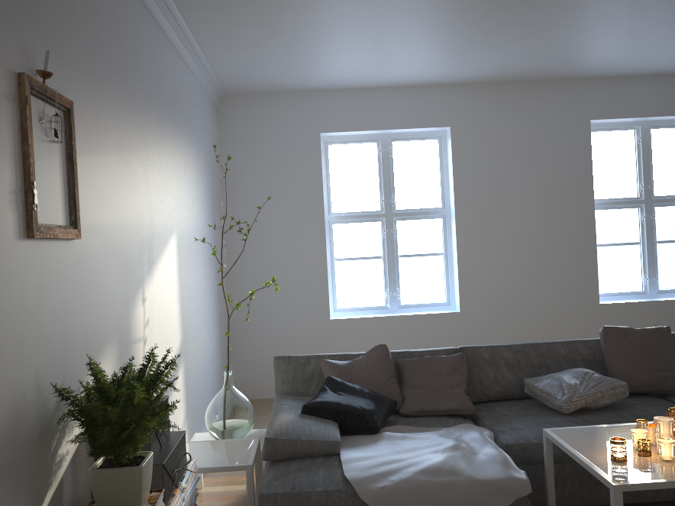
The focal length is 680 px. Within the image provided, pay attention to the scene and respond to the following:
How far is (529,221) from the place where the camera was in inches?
247

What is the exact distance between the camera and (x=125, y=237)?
9.59ft

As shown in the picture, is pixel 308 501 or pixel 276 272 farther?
pixel 276 272

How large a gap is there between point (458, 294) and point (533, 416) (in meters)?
2.81

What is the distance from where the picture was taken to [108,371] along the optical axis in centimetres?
259

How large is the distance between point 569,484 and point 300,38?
3198 mm

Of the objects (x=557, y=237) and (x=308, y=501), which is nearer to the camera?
(x=308, y=501)

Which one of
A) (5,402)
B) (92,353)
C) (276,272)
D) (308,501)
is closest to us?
(5,402)

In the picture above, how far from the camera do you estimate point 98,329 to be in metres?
2.49

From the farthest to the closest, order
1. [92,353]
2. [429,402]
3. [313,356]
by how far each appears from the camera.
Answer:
[313,356], [429,402], [92,353]

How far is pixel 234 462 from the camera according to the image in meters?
3.10

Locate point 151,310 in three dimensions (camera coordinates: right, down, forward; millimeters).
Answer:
(-912, 281, 3319)

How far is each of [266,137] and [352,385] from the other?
322 cm

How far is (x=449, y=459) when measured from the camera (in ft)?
9.28

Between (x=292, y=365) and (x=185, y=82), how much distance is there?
2.11m

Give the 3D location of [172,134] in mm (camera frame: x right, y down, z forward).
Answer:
(-995, -716, 4086)

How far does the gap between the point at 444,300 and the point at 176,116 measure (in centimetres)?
332

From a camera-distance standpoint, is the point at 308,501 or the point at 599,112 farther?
the point at 599,112

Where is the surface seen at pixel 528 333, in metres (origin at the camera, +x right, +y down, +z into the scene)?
(1.77, 0.74, 6.29)

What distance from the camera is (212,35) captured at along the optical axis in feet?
14.5

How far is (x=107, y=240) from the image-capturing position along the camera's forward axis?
266 cm

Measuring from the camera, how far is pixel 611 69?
19.7 ft

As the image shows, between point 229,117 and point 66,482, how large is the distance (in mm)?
4498
